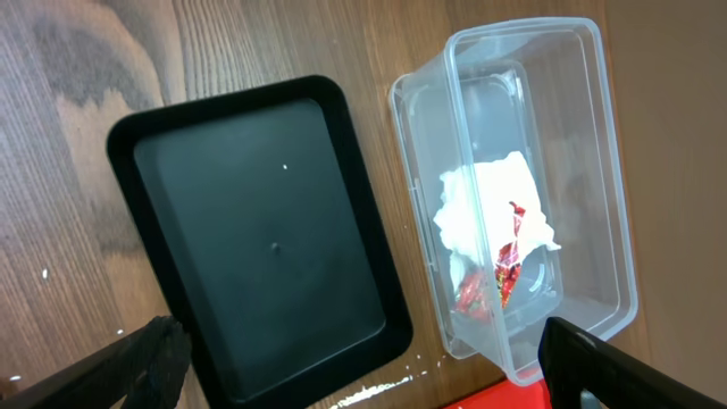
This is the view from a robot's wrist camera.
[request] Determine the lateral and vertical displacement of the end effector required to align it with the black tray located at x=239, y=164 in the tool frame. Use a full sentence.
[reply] The sideways and vertical offset from the gripper's axis to the black tray located at x=239, y=164 is 10.9 cm left and 3.8 cm down.
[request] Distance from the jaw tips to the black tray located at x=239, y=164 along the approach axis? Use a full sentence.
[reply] Depth-wise, along the approach, the black tray lies in front of the fingers by 23.6 cm.
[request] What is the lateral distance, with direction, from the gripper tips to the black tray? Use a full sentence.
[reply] In the left-right direction, the black tray is displaced from the claw by 10.9 cm left.
